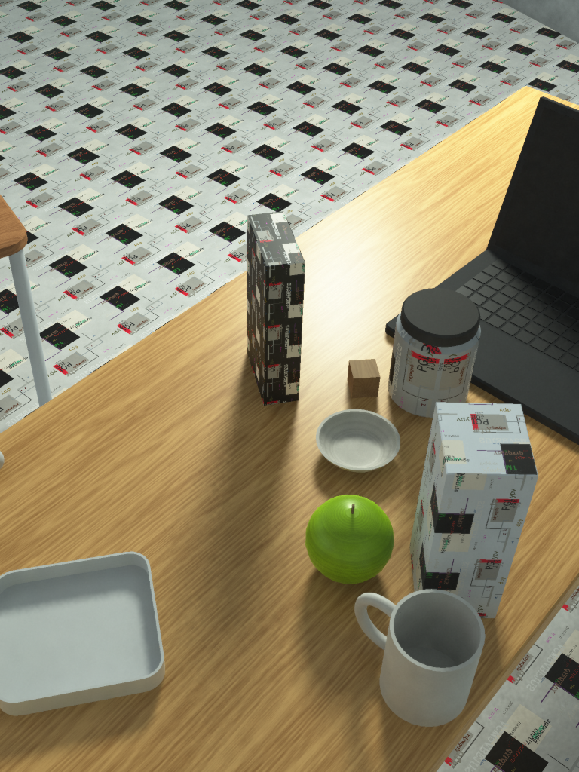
Input: Where along the depth axis is the jar @ (x=433, y=350), counting from the camera?
Output: Somewhere near 93.7 cm.
Input: What's the camera's distance to the mug @ (x=431, y=642)?
Output: Depth: 79.8 cm.
Input: Camera distance of point (x=227, y=151)?
Output: I'd say 285.5 cm.
